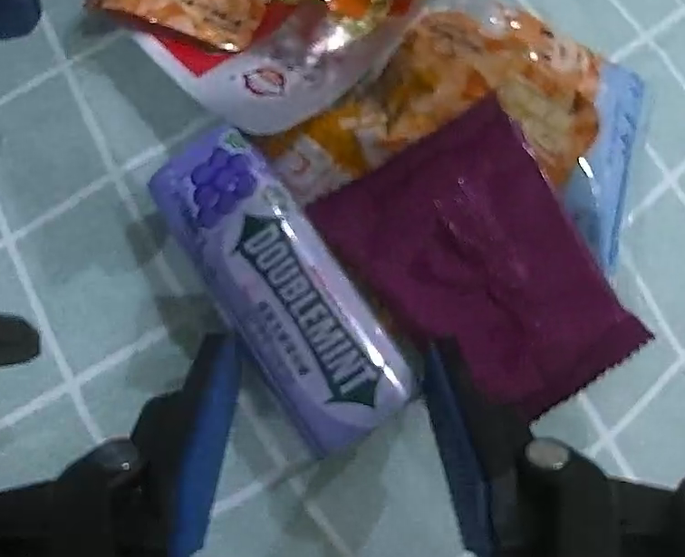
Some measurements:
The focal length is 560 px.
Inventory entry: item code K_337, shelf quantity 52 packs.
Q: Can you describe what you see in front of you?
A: A purple Doublemint pack lies between the gripper's dark jaws, beside a maroon packet and some colourful shiny packages on a pale green surface with a white grid.
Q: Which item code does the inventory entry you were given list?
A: Item code K_337
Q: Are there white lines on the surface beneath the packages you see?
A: Yes, white lines cross the pale green surface.
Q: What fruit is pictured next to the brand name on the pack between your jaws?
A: Grapes
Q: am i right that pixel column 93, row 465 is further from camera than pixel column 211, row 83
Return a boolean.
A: False
